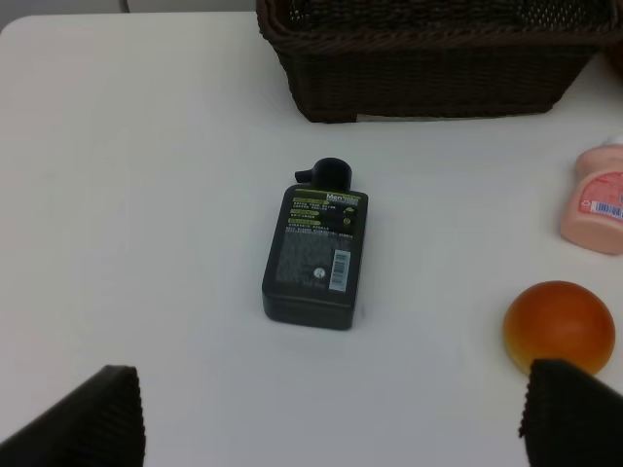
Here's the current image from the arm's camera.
**Can you tell if the spot at pixel (169, 399) is closer to the camera than the spot at pixel (168, 213)? Reply YES or NO.**
YES.

**Can you tell if the spot at pixel (422, 405) is closer to the camera than the spot at pixel (157, 242)? Reply YES or NO.**
YES.

**Could you check if the spot at pixel (260, 360) is closer to the camera than 860 mm? Reply YES or NO.**
YES.

**What distance separates the spot at pixel (30, 283) from the camera, in millimetres? Tell me briefly.**
From the viewpoint of this photo, the spot at pixel (30, 283) is 415 mm away.

